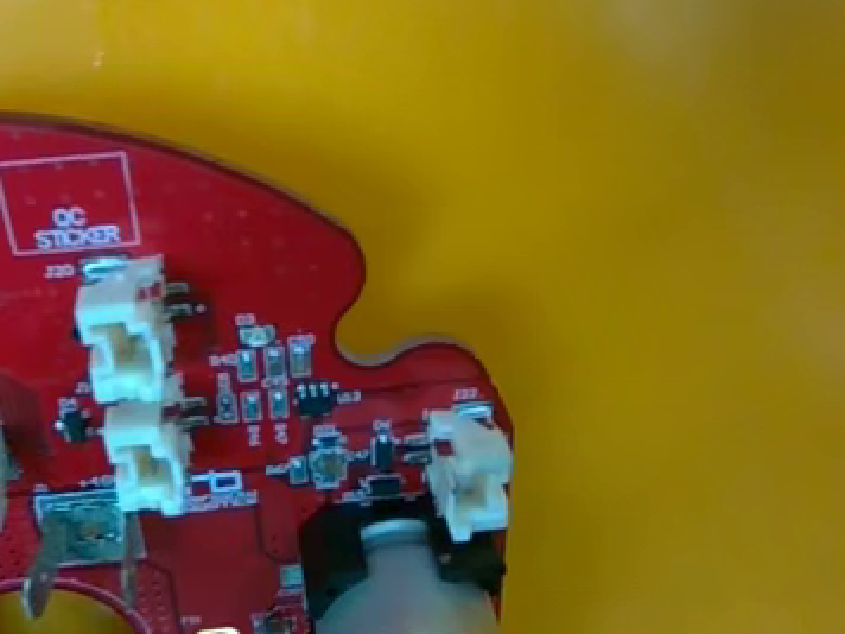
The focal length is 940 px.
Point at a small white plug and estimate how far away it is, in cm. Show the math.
Position in the image: (471, 471)
Endpoints: (465, 540), (470, 419)
Apparent span = √((470 − 465)² + (540 − 419)²) = 121 px
True span ≈ 1.0 cm
Depth = focal length × true span / apparent span = 940 × 1.0 / 121 = 7.8 cm
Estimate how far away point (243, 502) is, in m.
0.085
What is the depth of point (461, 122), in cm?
8.3
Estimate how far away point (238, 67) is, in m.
0.080
